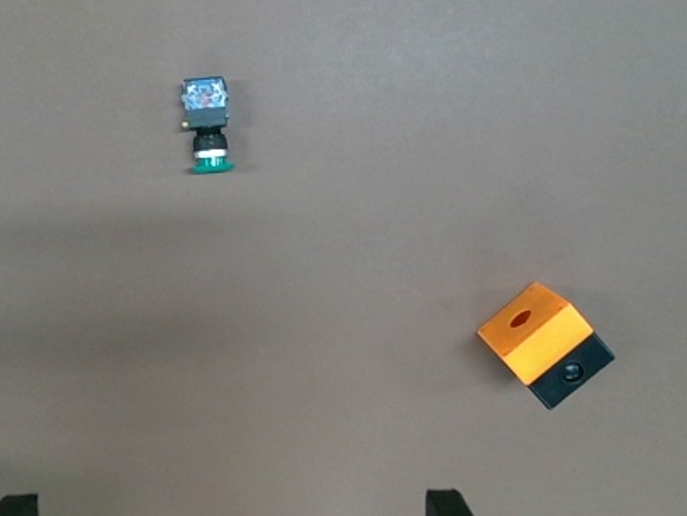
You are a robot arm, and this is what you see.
* **sensor-to-point at 521,151 distance:** 23 inches
* **the point at 601,403 vs the point at 46,163 closest:** the point at 46,163
* **viewer distance to the point at 297,80:** 22 inches
* **the point at 228,454 camera range:** 25 inches
